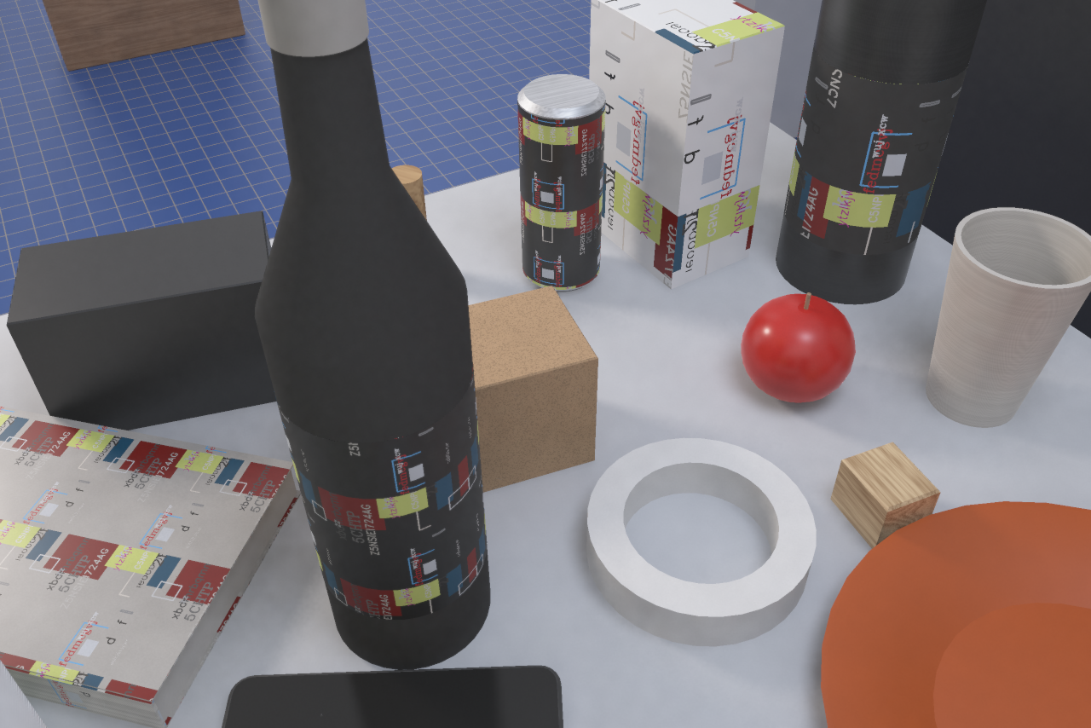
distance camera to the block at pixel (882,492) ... 48.4 cm.
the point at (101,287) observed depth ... 52.3 cm.
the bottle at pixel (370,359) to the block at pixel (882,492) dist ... 28.1 cm.
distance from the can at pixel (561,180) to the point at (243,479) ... 25.5 cm.
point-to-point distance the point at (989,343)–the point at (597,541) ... 23.4 cm.
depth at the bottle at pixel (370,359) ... 32.7 cm.
